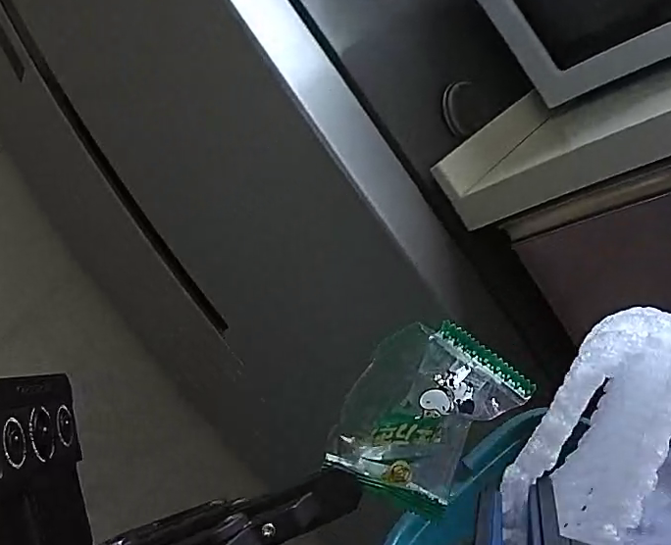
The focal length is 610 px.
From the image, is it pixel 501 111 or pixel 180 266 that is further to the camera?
pixel 180 266

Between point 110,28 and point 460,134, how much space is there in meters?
0.50

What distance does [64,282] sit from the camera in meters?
1.37

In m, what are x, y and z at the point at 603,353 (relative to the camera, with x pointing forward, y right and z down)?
(0.135, 0.065, 0.019)

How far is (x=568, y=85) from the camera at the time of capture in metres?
0.70

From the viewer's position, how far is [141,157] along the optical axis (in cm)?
88.0

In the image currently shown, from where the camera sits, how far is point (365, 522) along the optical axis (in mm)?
1194

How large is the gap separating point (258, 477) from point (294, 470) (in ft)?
0.83

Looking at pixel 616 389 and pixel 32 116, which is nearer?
pixel 616 389

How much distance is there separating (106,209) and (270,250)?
46.2 cm

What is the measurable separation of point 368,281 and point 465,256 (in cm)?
11.5

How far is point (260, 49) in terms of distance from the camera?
1.965 feet

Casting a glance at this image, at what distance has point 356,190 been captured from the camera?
62.4 centimetres

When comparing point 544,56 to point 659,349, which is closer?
point 659,349

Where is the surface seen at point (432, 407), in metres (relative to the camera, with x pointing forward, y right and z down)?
(0.210, 0.034, 0.048)

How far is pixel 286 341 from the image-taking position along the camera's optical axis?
0.91 m

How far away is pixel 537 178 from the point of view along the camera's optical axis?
22.64 inches
